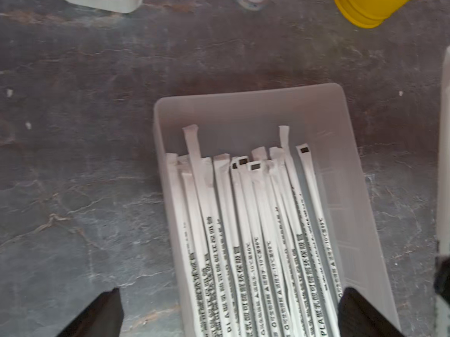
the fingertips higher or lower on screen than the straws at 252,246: Lower
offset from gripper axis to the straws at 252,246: Right 0.9 inches, down 3.7 inches
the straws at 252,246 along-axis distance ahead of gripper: 4.7 inches
